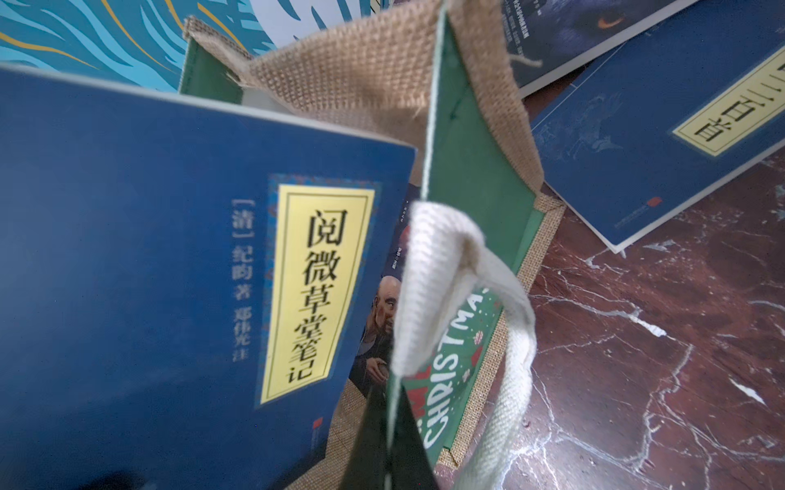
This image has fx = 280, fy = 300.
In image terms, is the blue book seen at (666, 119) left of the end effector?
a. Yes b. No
b
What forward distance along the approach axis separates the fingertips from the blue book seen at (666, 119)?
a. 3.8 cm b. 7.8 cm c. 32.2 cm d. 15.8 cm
d
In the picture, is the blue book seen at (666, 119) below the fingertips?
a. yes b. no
b
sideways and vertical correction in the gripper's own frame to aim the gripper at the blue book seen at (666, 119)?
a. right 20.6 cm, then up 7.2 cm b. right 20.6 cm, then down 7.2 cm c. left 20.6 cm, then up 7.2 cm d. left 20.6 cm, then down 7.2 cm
a
